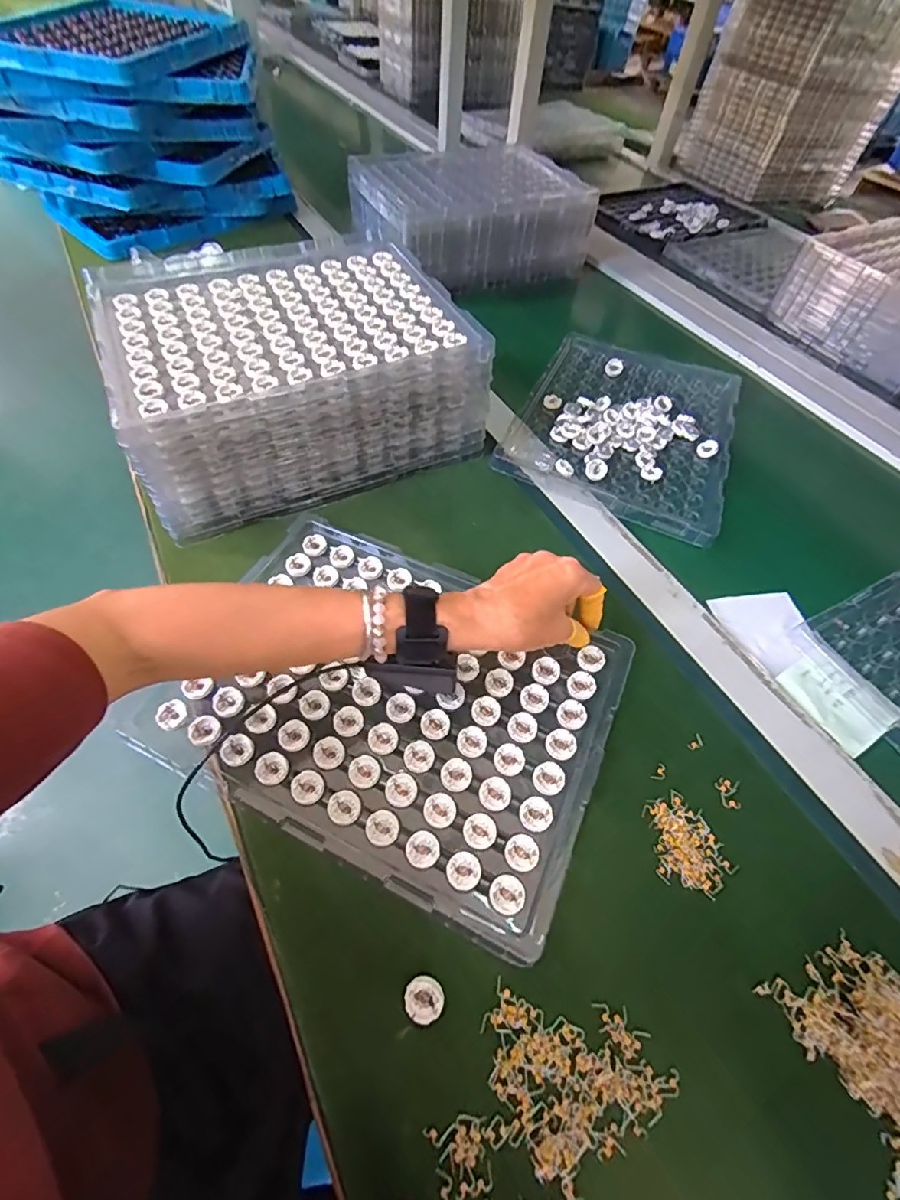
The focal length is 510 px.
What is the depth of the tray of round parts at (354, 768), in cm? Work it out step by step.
Edge pixels: (143, 696), (569, 864)
True span ≈ 37.8 cm
Span in the image = sqrt((569 - 143)^2 + (864 - 696)^2) = 458 px
Distance from the camera = focal length * true span / span in the image = 510 * 37.8 / 458 = 42.1 cm
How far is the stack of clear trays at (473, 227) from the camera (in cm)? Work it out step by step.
Edge pixels: (351, 225), (597, 210)
True span ≈ 42.2 cm
Span in the image = sqrt((597 - 351)^2 + (225 - 210)^2) = 246 px
Distance from the camera = focal length * true span / span in the image = 510 * 42.2 / 246 = 87.5 cm
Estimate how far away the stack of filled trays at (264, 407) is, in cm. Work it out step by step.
Edge pixels: (110, 418), (493, 337)
True span ≈ 43.3 cm
Span in the image = sqrt((493 - 110)^2 + (418 - 337)^2) = 391 px
Distance from the camera = focal length * true span / span in the image = 510 * 43.3 / 391 = 56.5 cm
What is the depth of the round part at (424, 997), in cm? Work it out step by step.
Edge pixels: (423, 974), (423, 1027)
True span ≈ 3.2 cm
Span in the image = 1027 - 974 = 53 px
Distance from the camera = focal length * true span / span in the image = 510 * 3.2 / 53 = 30.8 cm
